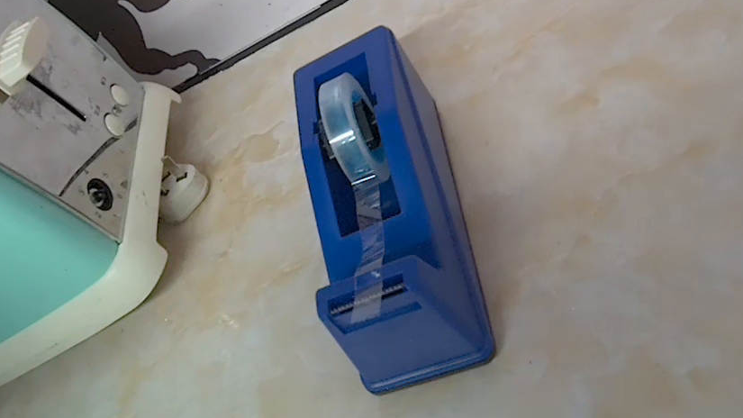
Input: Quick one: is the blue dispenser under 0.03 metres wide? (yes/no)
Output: No.
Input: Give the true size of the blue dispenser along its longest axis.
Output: Approx. 0.159 metres.
